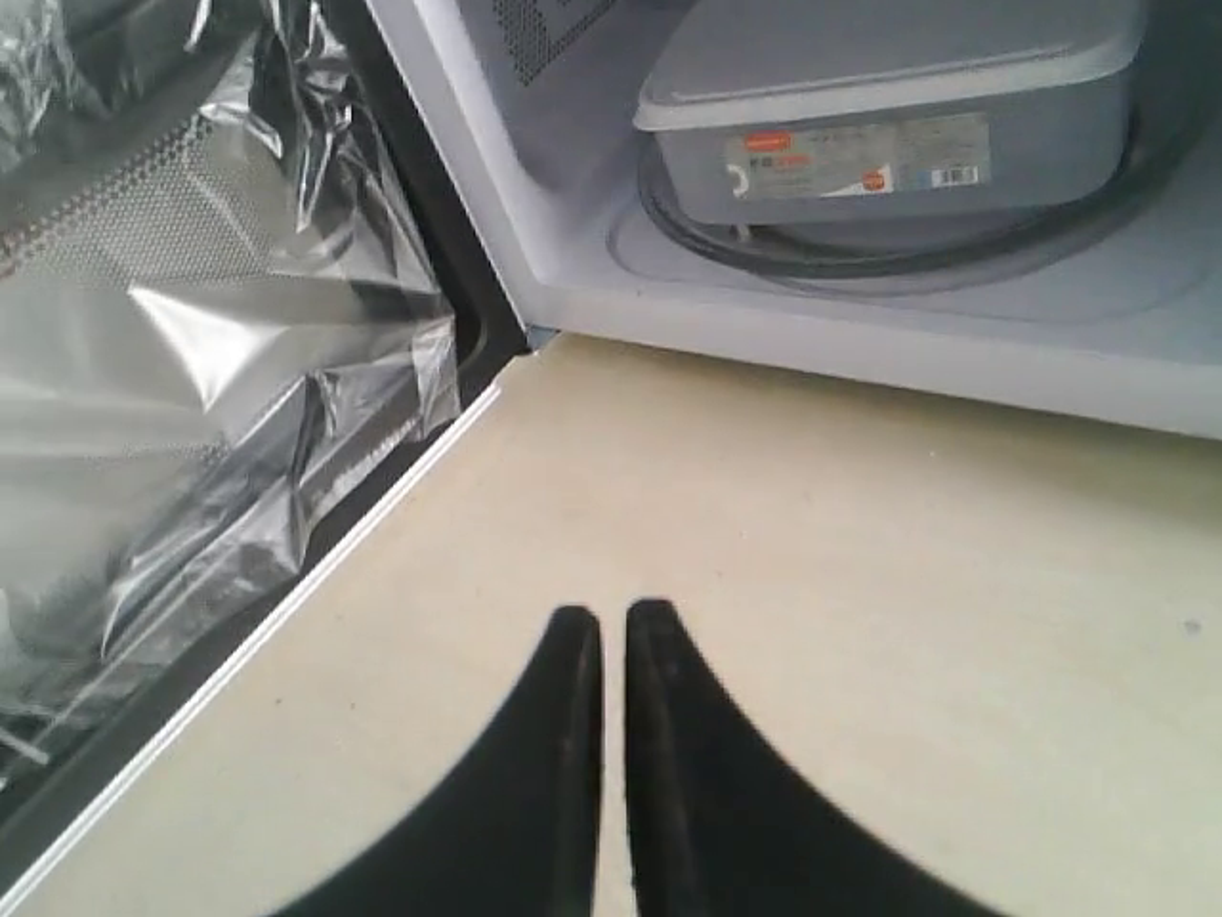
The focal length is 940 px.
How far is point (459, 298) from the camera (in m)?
0.433
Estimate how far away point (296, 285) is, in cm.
37.9
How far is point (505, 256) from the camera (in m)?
0.443
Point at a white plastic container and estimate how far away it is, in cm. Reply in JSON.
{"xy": [791, 109], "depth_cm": 35.0}
